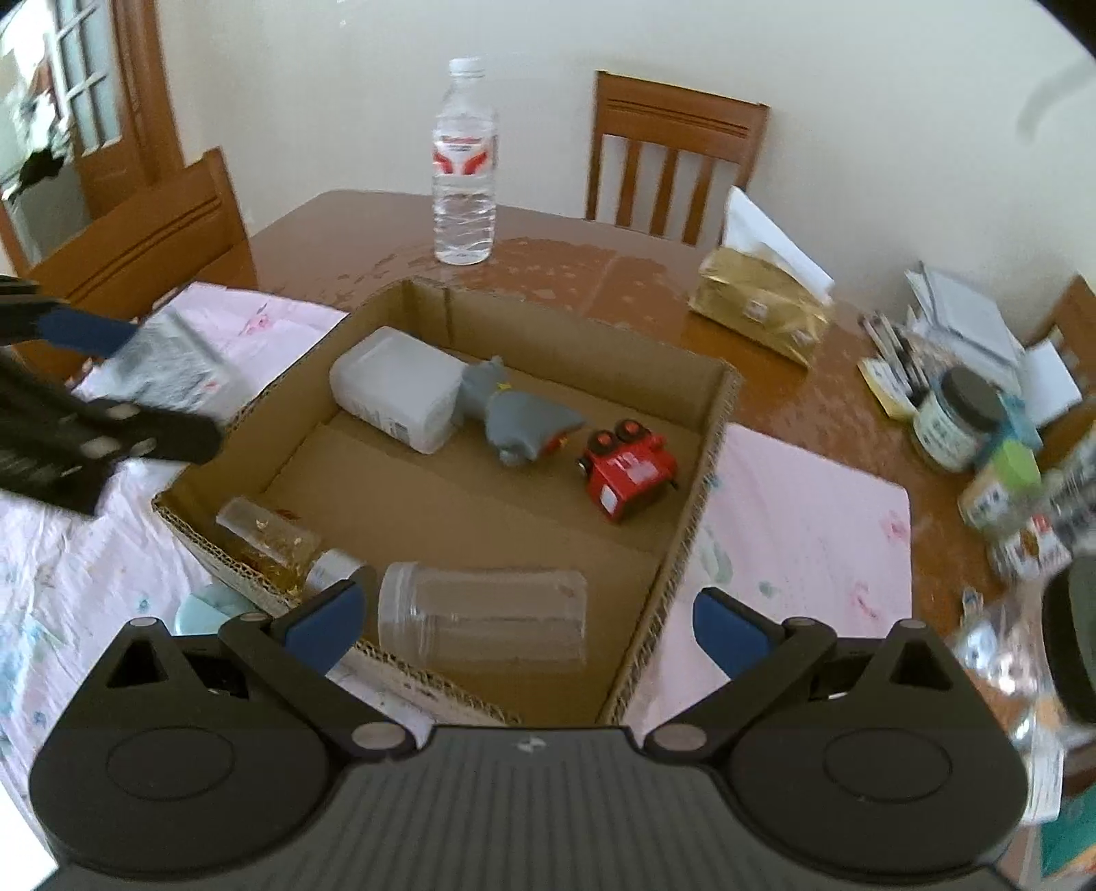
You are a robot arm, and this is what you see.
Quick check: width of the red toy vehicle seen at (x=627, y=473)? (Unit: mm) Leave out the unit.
55

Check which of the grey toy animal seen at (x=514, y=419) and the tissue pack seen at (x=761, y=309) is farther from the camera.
tissue pack

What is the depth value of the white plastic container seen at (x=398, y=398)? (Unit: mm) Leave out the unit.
300

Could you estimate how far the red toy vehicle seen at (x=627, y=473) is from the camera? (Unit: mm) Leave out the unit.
279

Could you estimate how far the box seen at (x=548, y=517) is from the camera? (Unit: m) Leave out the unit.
0.295

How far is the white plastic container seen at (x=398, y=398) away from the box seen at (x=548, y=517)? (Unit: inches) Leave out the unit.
4.5

